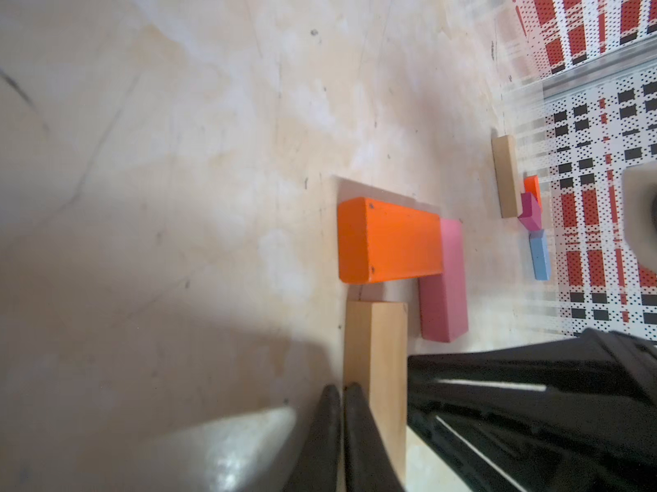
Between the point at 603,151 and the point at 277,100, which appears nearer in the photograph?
the point at 277,100

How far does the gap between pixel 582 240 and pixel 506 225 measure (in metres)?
0.429

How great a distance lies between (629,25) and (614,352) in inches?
27.02

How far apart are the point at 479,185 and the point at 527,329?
19.4cm

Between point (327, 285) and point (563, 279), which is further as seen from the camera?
point (563, 279)

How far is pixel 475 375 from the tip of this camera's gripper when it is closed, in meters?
0.061

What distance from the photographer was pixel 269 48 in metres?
0.091

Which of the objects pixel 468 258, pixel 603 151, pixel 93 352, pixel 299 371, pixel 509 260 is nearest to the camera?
pixel 93 352

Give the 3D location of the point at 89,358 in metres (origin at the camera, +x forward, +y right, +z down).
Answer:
(0.057, -0.047, 0.021)

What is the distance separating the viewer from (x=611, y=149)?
52.9 centimetres

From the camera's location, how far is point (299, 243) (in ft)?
0.310

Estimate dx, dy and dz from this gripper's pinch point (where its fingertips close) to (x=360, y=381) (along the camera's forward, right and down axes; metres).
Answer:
(0.002, 0.007, -0.005)

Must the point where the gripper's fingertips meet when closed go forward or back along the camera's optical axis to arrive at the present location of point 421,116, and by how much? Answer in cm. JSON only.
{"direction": "forward", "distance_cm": 6.7}

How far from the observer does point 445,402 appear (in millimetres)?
106

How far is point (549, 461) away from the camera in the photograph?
0.310 feet

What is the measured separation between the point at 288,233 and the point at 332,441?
2.22 inches

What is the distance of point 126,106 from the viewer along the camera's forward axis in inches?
2.50

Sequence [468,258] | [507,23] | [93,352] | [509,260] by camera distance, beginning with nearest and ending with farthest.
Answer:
[93,352] < [468,258] < [509,260] < [507,23]

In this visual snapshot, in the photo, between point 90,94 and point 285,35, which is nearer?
point 90,94

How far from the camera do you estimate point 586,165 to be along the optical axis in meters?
0.553

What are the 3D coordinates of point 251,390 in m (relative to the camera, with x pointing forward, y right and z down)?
(0.080, -0.022, 0.039)

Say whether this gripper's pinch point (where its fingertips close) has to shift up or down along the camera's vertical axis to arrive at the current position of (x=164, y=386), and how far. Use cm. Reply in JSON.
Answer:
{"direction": "up", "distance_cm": 1.9}

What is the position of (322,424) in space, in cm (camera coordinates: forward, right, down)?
(7.6, -0.1, 4.6)

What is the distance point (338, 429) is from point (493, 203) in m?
0.251

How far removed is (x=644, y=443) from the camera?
73 millimetres

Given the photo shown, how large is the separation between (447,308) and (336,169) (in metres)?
0.087

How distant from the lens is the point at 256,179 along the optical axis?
0.277 feet
